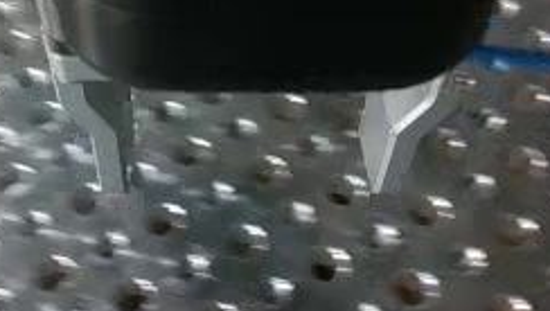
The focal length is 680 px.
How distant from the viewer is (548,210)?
6.80 inches

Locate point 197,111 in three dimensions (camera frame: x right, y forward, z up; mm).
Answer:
(-21, 180, 12)

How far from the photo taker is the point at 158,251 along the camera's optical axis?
0.526 feet

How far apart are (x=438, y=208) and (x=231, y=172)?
0.051 m

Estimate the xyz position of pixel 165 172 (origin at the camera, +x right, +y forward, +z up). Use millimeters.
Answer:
(-28, 171, -4)

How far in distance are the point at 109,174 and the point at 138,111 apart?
0.030 metres

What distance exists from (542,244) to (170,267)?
0.087 meters

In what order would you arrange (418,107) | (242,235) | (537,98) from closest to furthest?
(418,107) → (242,235) → (537,98)

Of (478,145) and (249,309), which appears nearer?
(249,309)

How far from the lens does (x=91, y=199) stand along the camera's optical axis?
0.166 metres

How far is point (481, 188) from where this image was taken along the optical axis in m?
0.175

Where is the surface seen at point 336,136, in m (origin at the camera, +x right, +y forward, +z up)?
(0.016, 0.179, 0.005)

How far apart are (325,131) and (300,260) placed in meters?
0.036

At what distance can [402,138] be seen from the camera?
148 millimetres

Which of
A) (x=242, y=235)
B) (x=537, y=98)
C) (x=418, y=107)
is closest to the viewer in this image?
(x=418, y=107)

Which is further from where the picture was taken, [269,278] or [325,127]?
[325,127]

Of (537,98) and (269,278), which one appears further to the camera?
(537,98)

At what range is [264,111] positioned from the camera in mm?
182

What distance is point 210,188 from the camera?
0.170m

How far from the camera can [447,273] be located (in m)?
0.163

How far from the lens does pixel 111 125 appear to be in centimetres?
13.9
